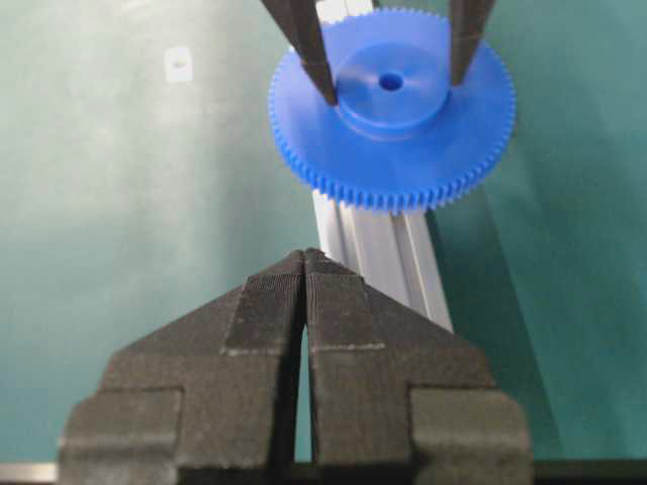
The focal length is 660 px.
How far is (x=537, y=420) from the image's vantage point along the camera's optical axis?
1.078ft

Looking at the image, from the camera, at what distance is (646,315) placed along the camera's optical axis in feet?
1.147

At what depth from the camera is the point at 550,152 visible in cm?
40.2

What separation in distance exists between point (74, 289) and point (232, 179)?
0.115 metres

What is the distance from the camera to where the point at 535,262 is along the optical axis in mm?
369

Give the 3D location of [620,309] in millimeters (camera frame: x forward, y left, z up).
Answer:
(352, -161, -31)

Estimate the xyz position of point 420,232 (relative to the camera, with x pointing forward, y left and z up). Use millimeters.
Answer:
(363, -56, 11)

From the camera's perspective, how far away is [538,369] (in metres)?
0.341

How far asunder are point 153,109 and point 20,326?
6.52 inches

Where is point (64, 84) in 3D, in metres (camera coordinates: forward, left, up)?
(0.462, 0.180, 0.118)

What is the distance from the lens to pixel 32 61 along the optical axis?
47.5 centimetres

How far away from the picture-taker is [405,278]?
357 mm

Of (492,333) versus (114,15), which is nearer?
(492,333)

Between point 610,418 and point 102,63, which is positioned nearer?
point 610,418

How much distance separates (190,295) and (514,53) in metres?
0.266

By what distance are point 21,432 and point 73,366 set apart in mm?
42

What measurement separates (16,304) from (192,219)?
113 millimetres

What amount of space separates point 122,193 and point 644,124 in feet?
1.075

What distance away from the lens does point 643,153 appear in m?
0.396

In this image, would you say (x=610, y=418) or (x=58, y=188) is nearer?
(x=610, y=418)

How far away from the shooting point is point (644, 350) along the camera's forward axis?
1.120 feet
